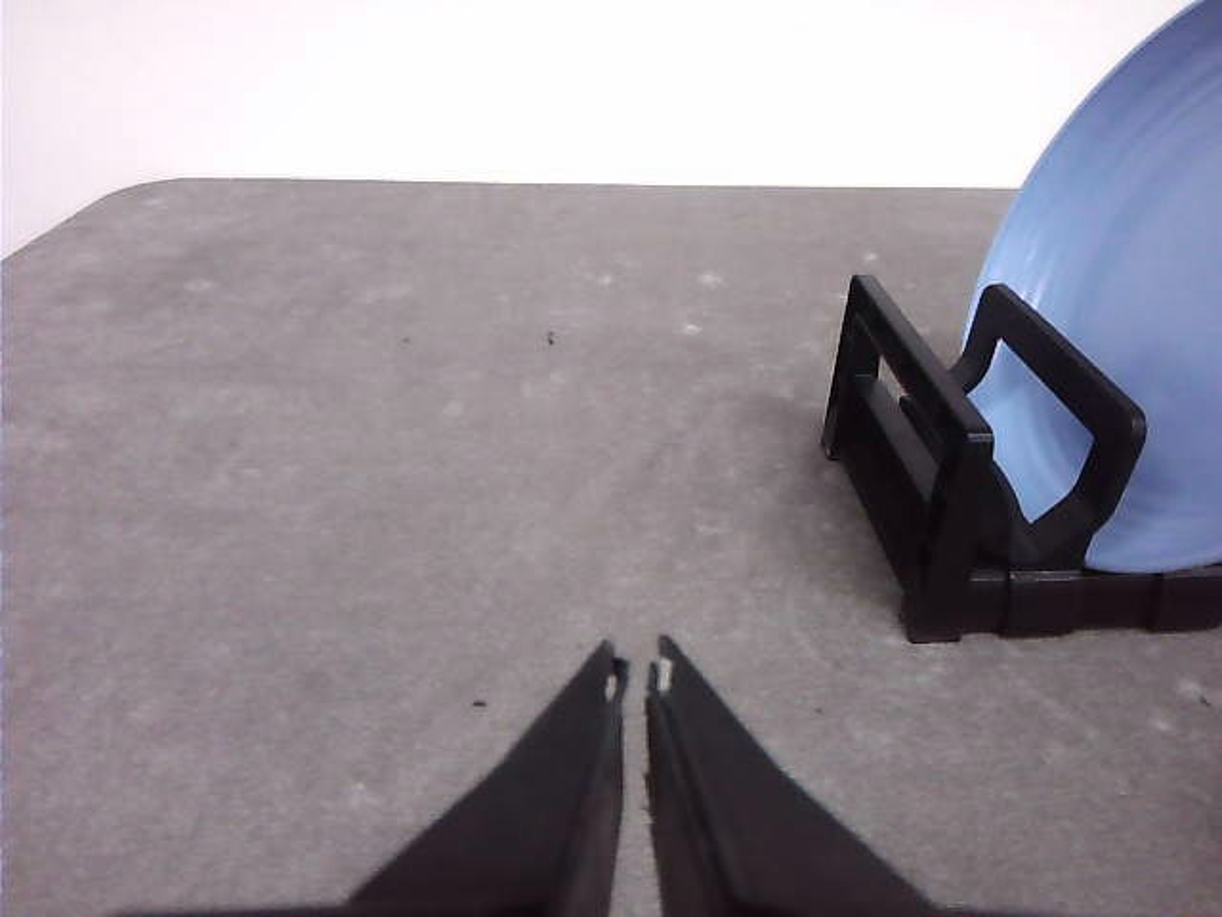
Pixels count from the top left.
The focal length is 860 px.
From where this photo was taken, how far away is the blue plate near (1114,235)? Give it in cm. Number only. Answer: 33.7
